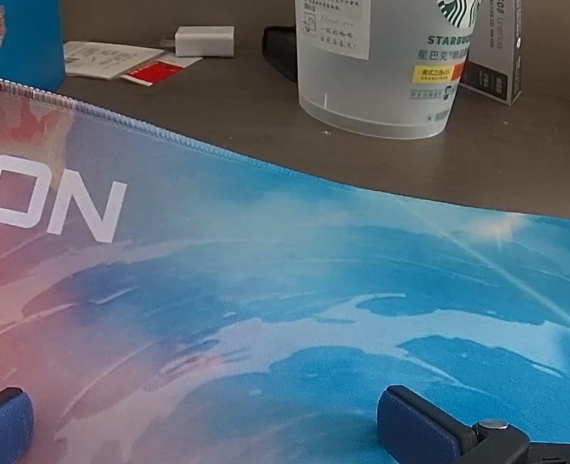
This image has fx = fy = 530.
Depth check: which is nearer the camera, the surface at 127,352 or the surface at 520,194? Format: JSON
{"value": "surface at 127,352"}
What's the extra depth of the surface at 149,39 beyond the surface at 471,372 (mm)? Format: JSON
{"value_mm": 318}
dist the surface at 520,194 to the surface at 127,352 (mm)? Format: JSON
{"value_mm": 247}
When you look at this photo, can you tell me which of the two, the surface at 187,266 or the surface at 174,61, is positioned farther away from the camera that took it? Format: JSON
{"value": "surface at 174,61"}
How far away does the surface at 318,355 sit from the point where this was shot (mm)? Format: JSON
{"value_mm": 180}
